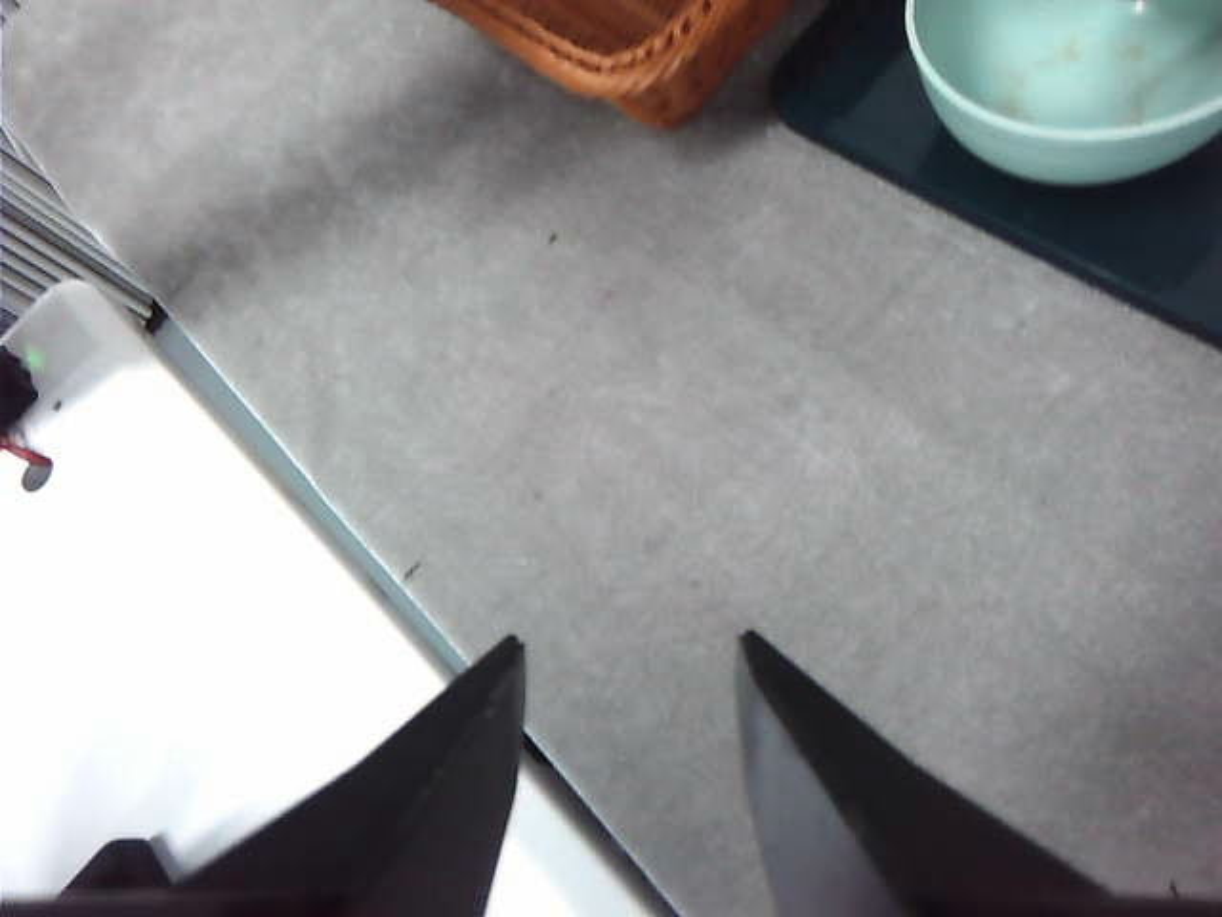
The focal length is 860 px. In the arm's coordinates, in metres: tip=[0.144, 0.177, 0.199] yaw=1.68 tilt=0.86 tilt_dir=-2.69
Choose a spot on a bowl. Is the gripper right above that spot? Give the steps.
Bowl: pixel (1070, 85)
Going straight down, the gripper lands at: (823, 770)
Error right in the image ≈ 0.114 m
Error up in the image ≈ 0.242 m
Image right, in the arm's axes = (cos(yaw), sin(yaw)) = (cos(1.68), sin(1.68)) = (-0.109, 0.994)
Image up, in the arm's axes = (-sin(yaw), cos(yaw)) = (-0.994, -0.109)
Move = error right × image right + error up × image up = 0.114 × (-0.109, 0.994) + 0.242 × (-0.994, -0.109) = (-0.253, 0.087) m
Target = tip + move = (0.144, 0.177) + (-0.253, 0.087) = (-0.109, 0.264) m
Length of the move = √((-0.253)² + 0.087²) = 0.268 m
Lined up (within 0.02 m)? 0.268 ≥ 0.02, so no
